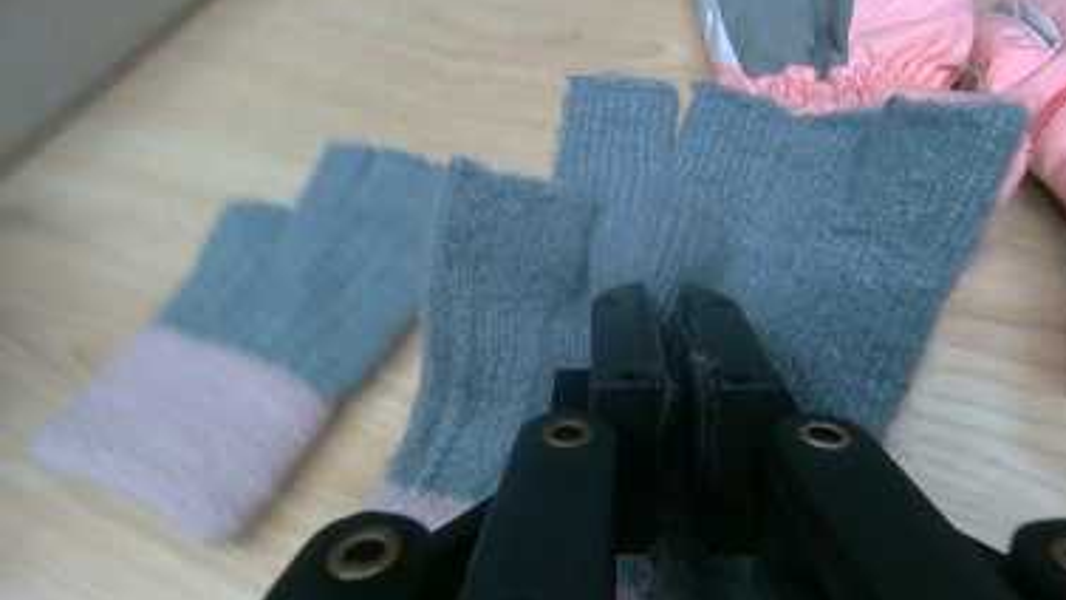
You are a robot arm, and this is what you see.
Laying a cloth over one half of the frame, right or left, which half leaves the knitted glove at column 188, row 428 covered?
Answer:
left
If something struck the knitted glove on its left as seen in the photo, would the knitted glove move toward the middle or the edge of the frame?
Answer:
the middle
